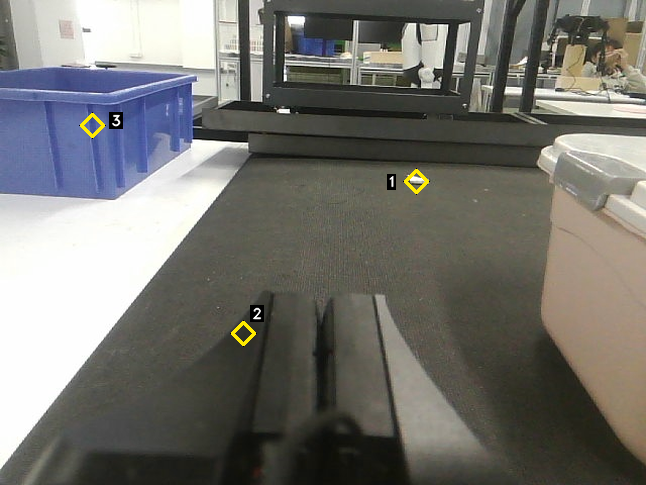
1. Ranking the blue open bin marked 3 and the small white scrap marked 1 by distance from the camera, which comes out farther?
the small white scrap
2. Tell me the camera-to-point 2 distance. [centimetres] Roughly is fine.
9 centimeters
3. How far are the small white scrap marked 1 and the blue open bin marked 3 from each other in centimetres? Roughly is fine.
51 centimeters
